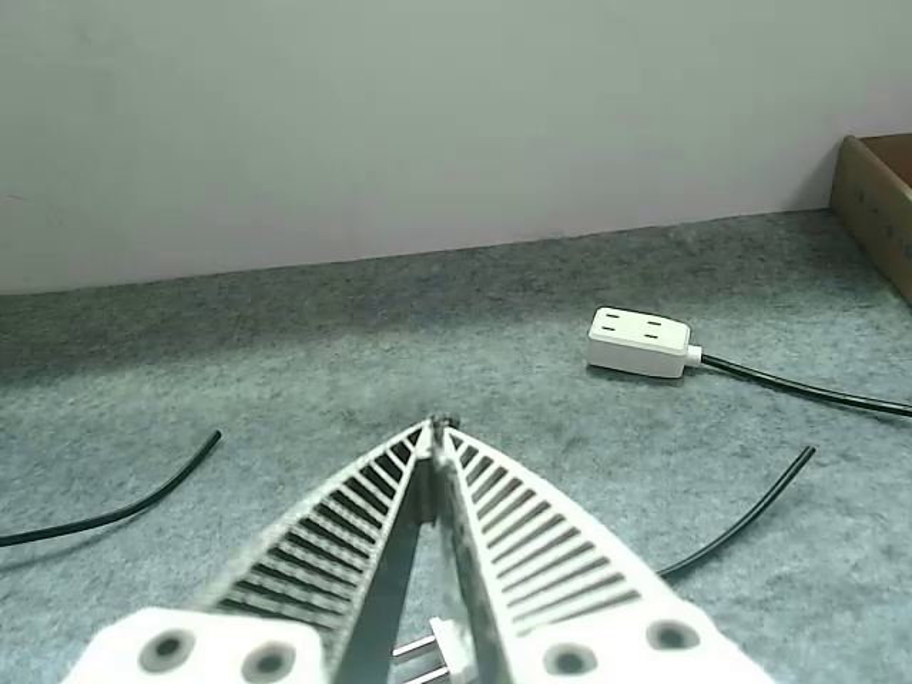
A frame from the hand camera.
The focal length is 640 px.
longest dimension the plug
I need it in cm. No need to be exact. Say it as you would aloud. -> six centimetres
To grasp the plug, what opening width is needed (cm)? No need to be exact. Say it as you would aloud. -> three centimetres
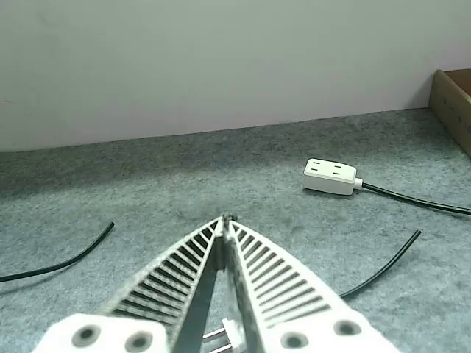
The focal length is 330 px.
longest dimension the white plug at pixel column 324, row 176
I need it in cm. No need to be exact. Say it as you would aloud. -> six centimetres
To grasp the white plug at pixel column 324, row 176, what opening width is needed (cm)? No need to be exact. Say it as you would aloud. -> three centimetres
